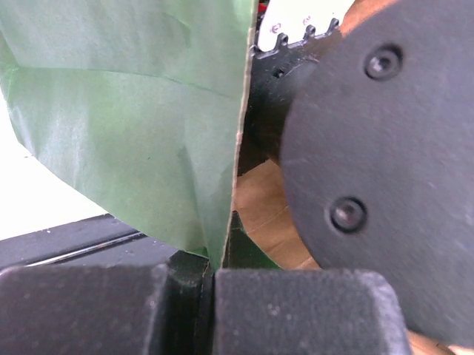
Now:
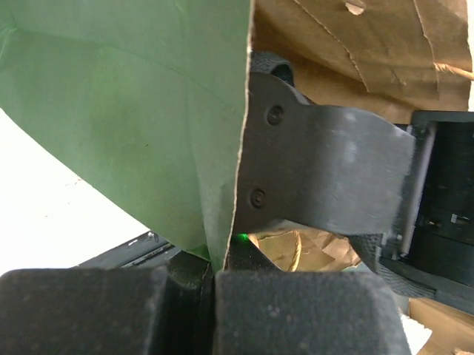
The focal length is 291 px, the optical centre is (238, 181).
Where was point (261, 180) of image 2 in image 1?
moved
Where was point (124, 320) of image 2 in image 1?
on the gripper
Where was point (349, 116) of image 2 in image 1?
moved
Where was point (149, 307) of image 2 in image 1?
on the gripper
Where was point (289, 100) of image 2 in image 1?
moved
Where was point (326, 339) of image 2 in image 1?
on the gripper
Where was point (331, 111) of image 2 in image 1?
moved
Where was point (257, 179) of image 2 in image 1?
moved
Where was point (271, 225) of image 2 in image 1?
moved
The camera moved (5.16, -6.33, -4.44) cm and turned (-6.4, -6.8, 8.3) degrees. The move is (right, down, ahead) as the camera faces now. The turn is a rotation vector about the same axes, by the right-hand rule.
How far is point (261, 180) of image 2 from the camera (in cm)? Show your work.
In image 1: it moved, so can't triangulate
Depth by eye ≈ 9.0 cm
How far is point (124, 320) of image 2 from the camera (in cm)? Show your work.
In image 1: it moves with the camera, so can't triangulate
Depth by eye ≈ 3.0 cm
